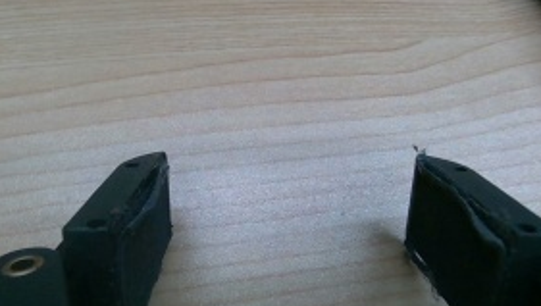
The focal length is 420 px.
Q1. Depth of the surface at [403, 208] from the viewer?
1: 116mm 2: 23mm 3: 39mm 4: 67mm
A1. 1: 116mm

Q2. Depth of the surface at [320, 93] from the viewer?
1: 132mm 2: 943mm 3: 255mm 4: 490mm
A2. 1: 132mm

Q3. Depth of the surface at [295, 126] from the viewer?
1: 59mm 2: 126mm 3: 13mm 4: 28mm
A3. 2: 126mm

